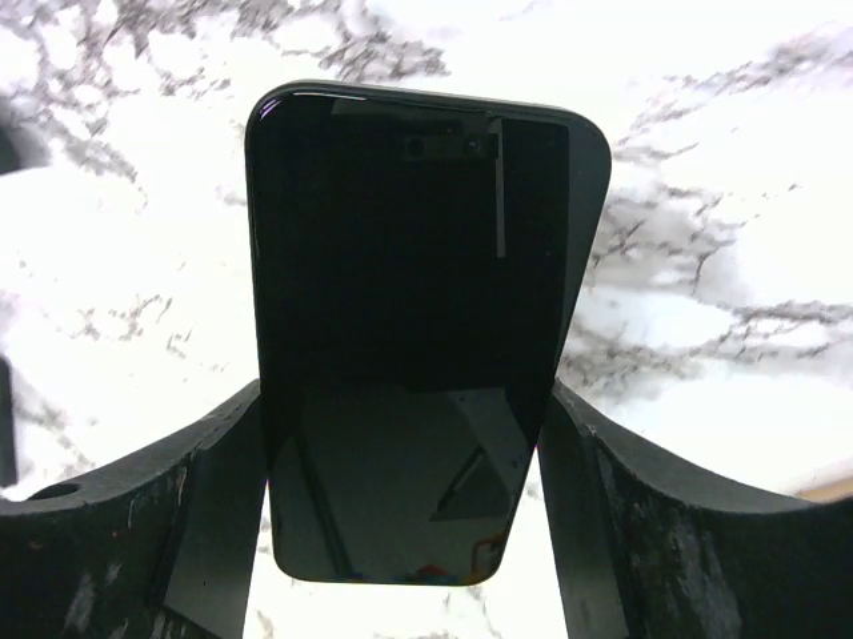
Could you tell me how far to the left or right the phone seen at (424, 266) is from the fingers? Tell me briefly. Estimate: 0.5 cm to the right.
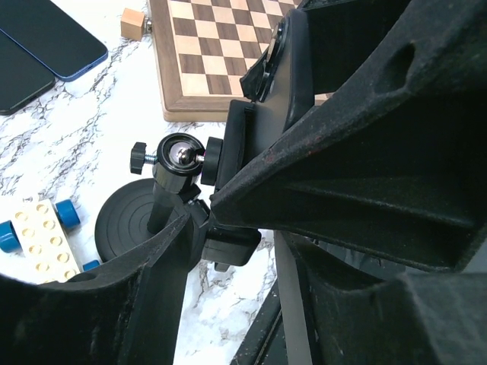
Could you tell me how far to the left or right the small wooden block is from the fingers? Tell me briefly. Estimate: 13.3 cm to the left.
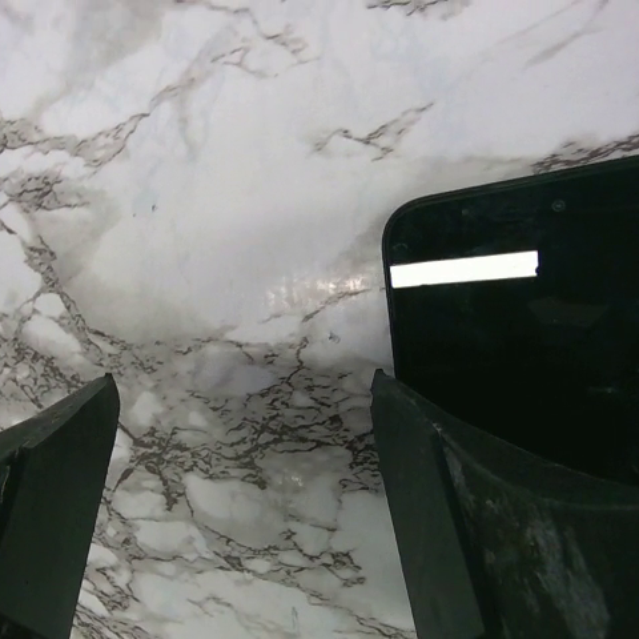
Could you tell me how far to the left or right the phone seen at (542, 346) is from the fingers? Tell me briefly. Estimate: 7.3 cm to the right.
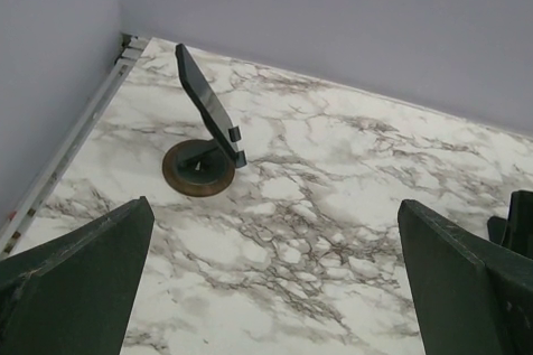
Could you tell me how far to the left or right the round stand seen at (198, 168) is from the fingers? Tell me briefly. Estimate: 11.5 cm to the left.
